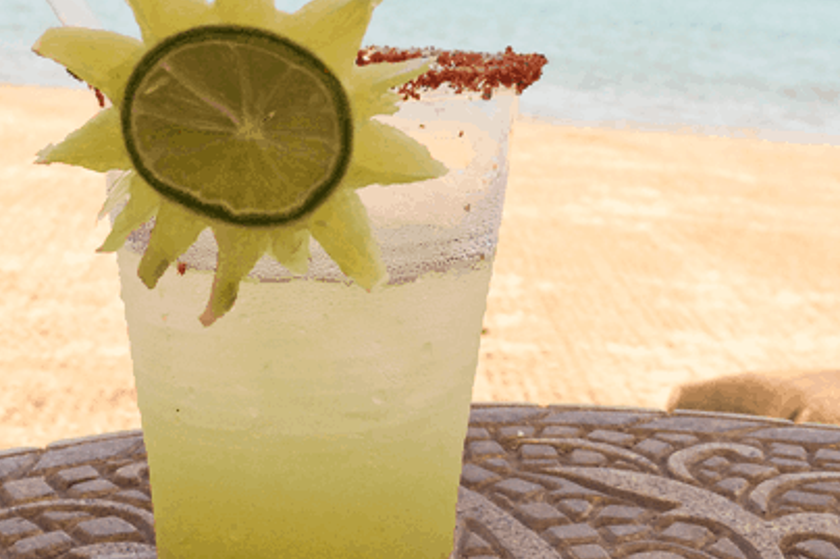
Calculate the distance from the lime garnish @ [238, 123] to the yellow-green drink @ [298, 283].
(A) 55 mm
(B) 30 mm
(C) 9 mm
(D) 16 mm
(A)
